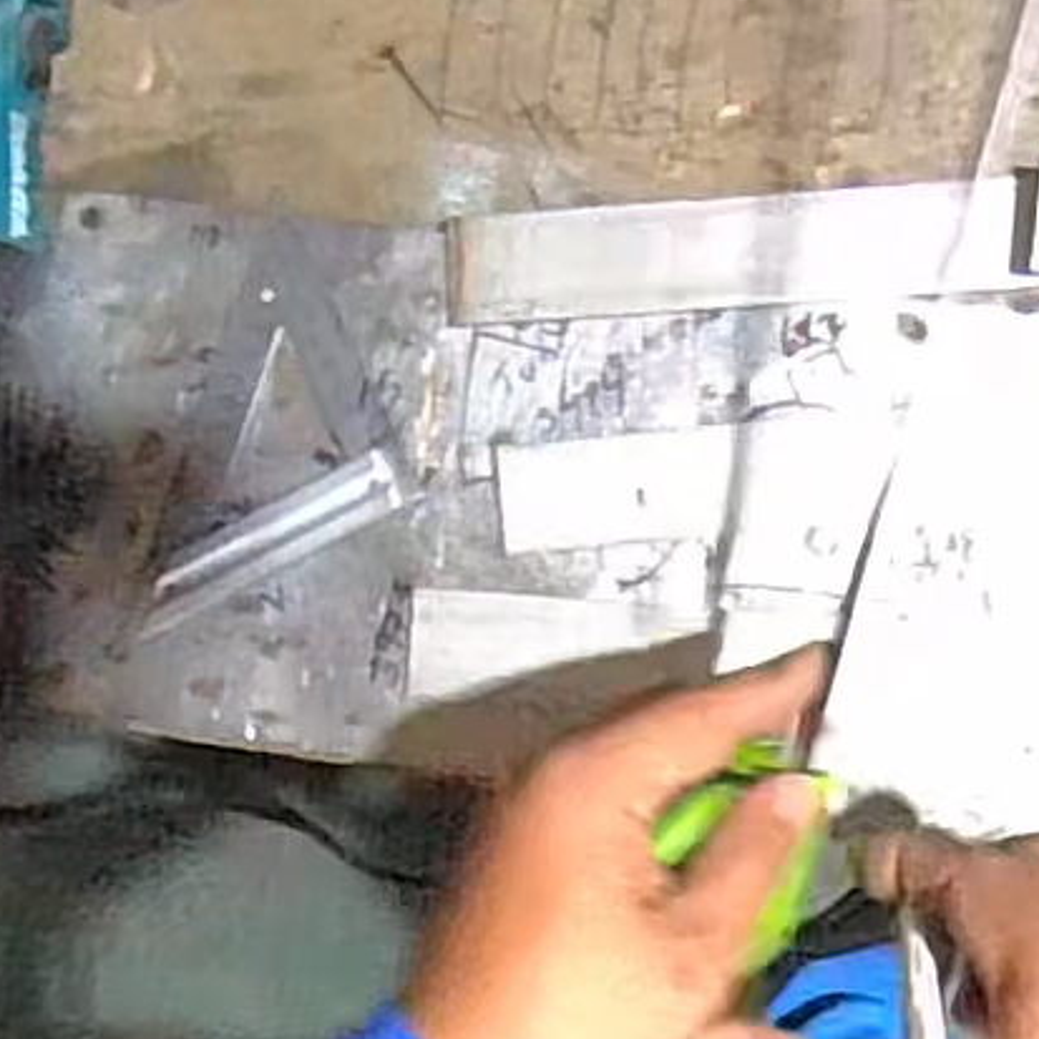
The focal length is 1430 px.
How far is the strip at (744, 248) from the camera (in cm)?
50.6
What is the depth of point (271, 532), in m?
0.514
